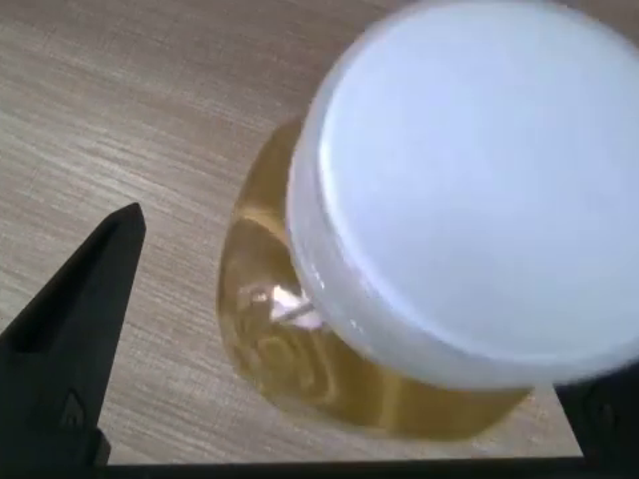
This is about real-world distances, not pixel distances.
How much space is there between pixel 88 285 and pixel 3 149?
18.5 centimetres

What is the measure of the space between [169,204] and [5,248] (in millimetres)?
82

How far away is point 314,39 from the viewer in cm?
25.6

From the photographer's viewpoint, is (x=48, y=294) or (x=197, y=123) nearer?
(x=48, y=294)

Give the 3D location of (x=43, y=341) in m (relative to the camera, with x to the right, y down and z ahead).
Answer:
(-0.048, 0.018, 0.071)

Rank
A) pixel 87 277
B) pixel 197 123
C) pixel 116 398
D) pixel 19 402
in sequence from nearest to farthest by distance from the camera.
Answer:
pixel 19 402
pixel 87 277
pixel 116 398
pixel 197 123

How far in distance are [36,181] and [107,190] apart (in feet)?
0.123

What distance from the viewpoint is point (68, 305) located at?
77 mm

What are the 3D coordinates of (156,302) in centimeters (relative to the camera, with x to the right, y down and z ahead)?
(-7.8, 3.0, 20.0)

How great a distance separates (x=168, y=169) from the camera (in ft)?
0.724

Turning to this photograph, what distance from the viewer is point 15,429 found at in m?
0.059

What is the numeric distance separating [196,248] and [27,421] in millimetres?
153

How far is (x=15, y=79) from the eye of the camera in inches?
8.86

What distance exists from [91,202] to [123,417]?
0.105 m

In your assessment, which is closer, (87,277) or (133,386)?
(87,277)

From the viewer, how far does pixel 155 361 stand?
19.3 cm

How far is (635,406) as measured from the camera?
0.075 meters

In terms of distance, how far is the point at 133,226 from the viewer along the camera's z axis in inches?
4.26

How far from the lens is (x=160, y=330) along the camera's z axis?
197mm

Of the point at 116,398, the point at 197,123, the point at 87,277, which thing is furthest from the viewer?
the point at 197,123

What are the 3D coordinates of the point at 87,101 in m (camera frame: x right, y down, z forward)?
(-0.128, -0.076, 0.226)

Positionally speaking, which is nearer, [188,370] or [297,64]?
[188,370]
